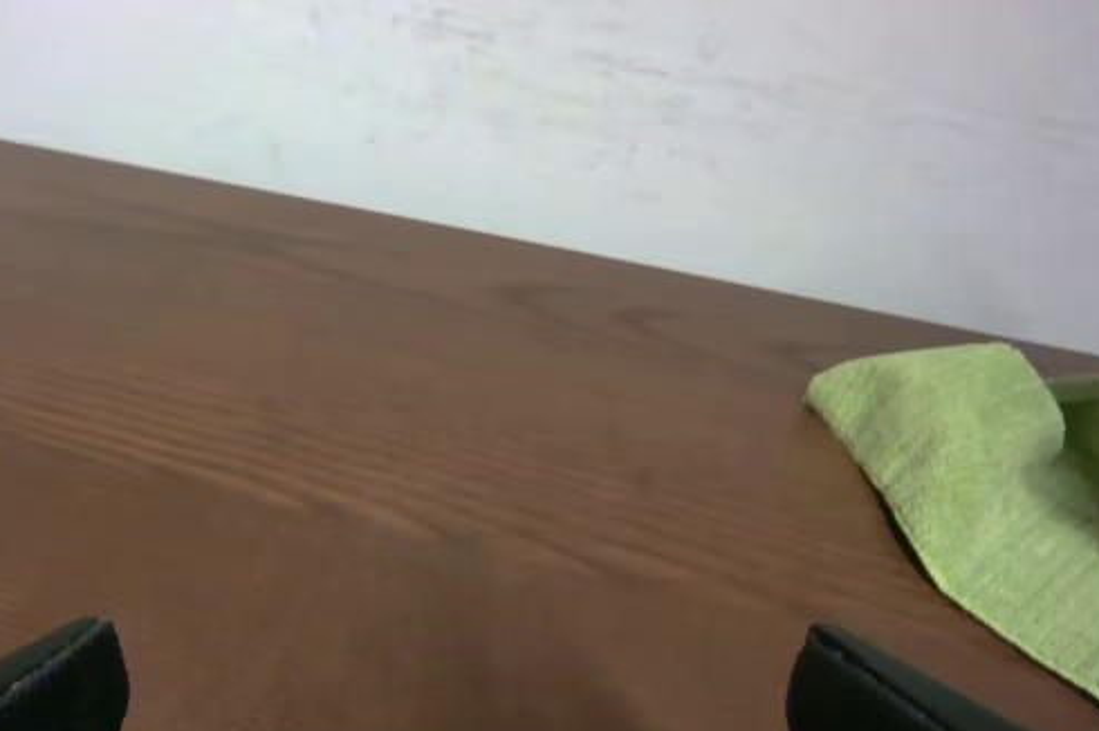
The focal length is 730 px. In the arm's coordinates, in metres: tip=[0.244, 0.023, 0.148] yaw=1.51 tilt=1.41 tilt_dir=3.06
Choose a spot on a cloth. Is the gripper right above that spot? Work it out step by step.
Cloth: at (1001, 456)
Where the gripper would land: below the image
Offset right in the image ~ 0.310 m
Offset up in the image ~ 0.239 m
Image right, in the arm's axes = (cos(yaw), sin(yaw)) = (cos(1.51), sin(1.51)) = (0.061, 0.998)
Image up, in the arm's axes = (-sin(yaw), cos(yaw)) = (-0.998, 0.061)
Move = offset right * image right + offset up * image up = 0.310 * (0.061, 0.998) + 0.239 * (-0.998, 0.061) = (-0.220, 0.324) m
Goal = tip + move = (0.244, 0.023) + (-0.220, 0.324) = (0.024, 0.347) m
Length of the move = sqrt((-0.220)**2 + 0.324**2) = 0.392 m
Lined up (within 0.02 m)? 0.392 >= 0.02, so no
